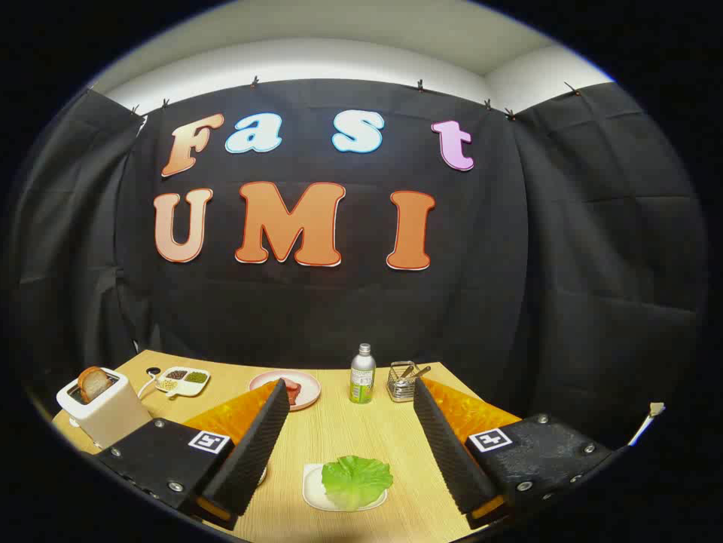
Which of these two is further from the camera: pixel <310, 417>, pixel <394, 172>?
Comparing pixel <310, 417> with pixel <394, 172>, the object at greater depth is pixel <394, 172>.
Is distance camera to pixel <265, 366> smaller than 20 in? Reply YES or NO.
NO
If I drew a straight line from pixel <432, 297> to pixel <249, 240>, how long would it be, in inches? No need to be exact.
Pixel <432, 297> and pixel <249, 240> are 28 in apart.
